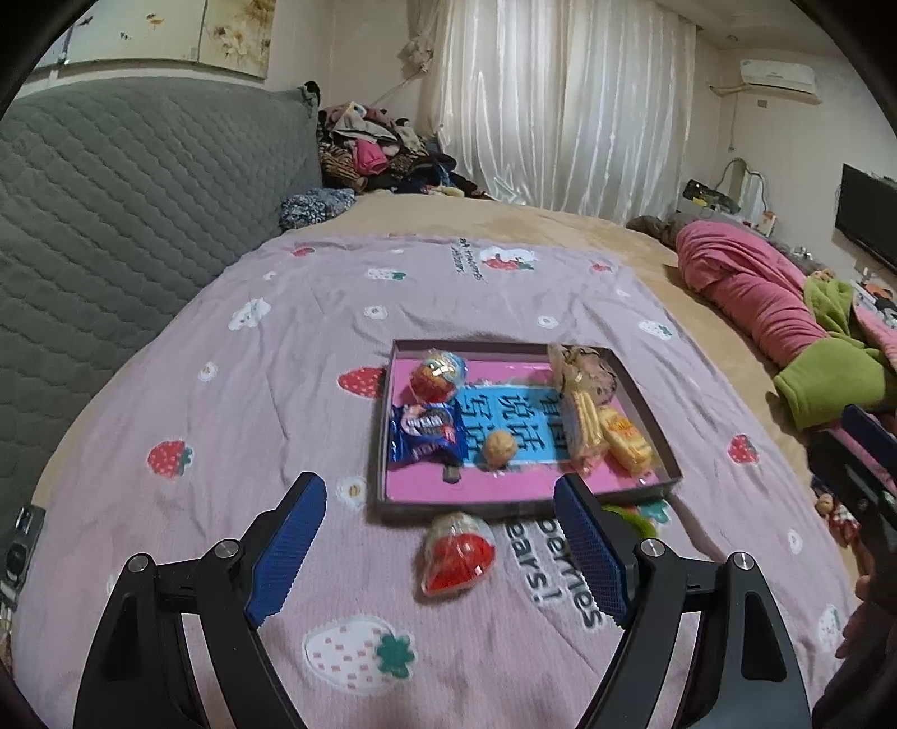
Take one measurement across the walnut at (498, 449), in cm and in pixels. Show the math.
Real span ~ 3.8 cm
Edge pixels: (486, 465), (511, 434)
Span in pixels = sqrt((511 - 486)**2 + (465 - 434)**2) = 40 px
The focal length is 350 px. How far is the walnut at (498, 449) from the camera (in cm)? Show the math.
Distance from the camera = focal length * real span / span in pixels = 350 * 3.8 / 40 = 33.2 cm
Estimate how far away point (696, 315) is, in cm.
67.3
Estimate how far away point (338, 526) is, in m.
0.268
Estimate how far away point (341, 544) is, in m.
0.255
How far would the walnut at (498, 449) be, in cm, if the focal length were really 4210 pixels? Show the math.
Distance from the camera = focal length * real span / span in pixels = 4210 * 3.8 / 40 = 399.9 cm
